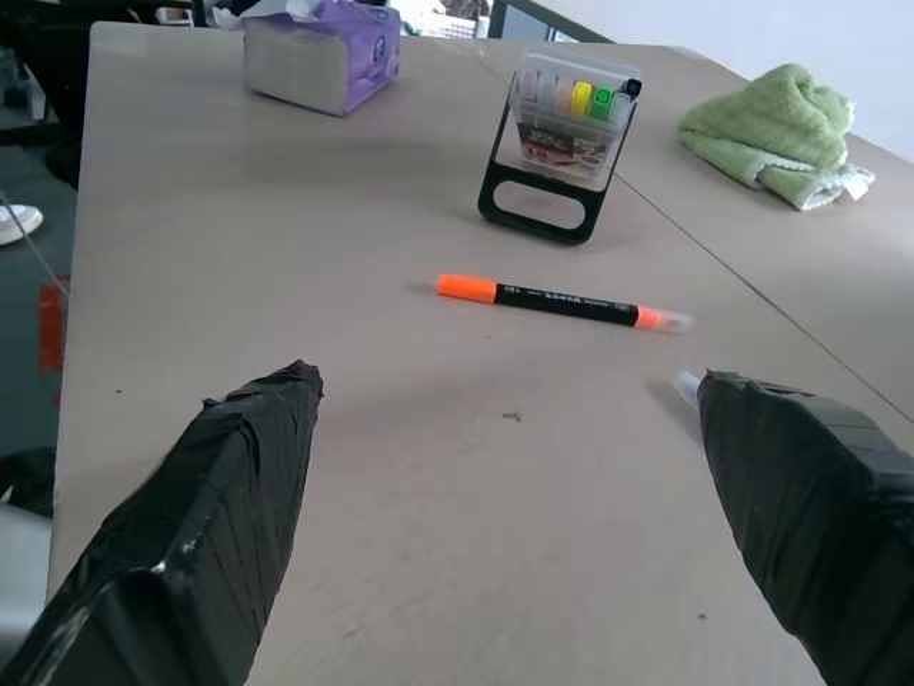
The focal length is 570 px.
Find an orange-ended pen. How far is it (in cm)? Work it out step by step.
Position in the image: (477, 289)
Opposite edges: (438, 282), (692, 325)
Apparent span = sqrt((692 - 438)^2 + (325 - 282)^2) = 258 px
Actual span ≈ 14.1 cm
Depth = focal length * actual span / apparent span = 570 * 14.1 / 258 = 31.2 cm
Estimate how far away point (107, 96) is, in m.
0.422
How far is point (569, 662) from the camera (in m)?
0.173
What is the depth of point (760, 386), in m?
0.087
